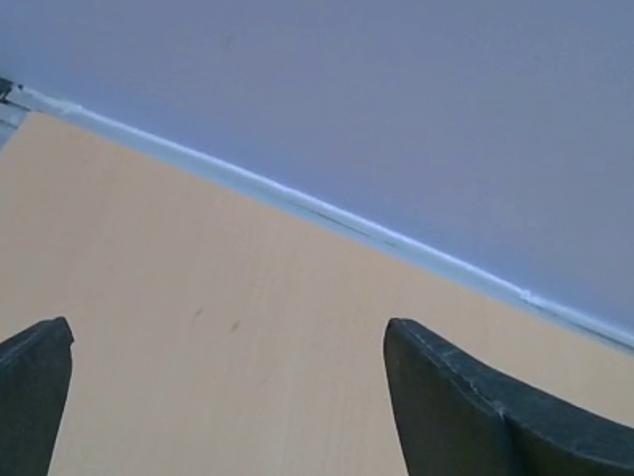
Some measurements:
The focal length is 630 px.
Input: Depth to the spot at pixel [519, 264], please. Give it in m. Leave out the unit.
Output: 0.707
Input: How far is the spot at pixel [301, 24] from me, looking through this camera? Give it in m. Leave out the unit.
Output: 0.542
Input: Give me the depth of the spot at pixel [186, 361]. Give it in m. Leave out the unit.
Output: 0.481
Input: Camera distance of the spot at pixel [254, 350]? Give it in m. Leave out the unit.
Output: 0.515
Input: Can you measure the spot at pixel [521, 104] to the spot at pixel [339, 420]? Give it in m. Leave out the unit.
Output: 0.314
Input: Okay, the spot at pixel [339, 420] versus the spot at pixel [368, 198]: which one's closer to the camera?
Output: spot at pixel [339, 420]
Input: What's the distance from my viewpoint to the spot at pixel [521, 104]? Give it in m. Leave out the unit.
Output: 0.569
